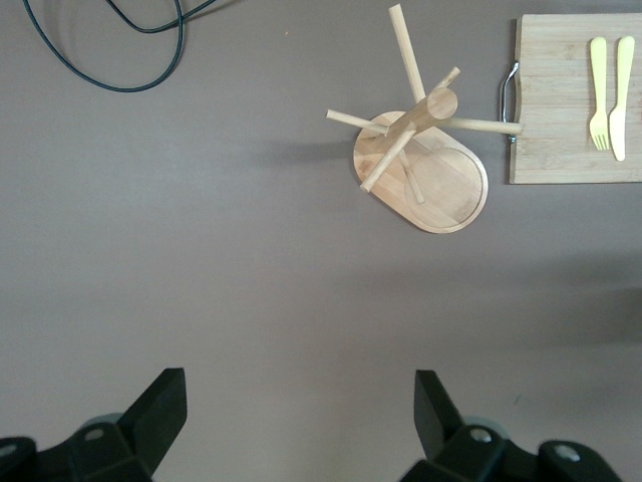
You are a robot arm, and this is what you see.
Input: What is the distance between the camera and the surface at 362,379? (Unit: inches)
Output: 24.9 inches
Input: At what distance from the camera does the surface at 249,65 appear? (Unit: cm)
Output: 56.2 centimetres
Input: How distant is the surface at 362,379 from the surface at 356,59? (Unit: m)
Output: 0.494 metres
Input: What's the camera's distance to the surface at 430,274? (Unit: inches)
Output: 24.1 inches
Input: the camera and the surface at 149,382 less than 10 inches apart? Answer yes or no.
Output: no
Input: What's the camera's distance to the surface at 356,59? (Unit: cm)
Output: 56.6 centimetres
